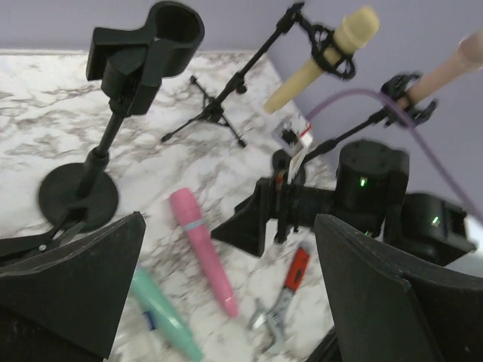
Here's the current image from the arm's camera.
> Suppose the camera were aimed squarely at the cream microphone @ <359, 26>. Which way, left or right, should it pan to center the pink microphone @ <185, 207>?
left
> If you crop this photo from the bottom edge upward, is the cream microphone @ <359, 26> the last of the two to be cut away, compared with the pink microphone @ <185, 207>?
yes
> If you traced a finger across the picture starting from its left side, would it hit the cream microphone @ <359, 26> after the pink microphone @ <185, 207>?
yes
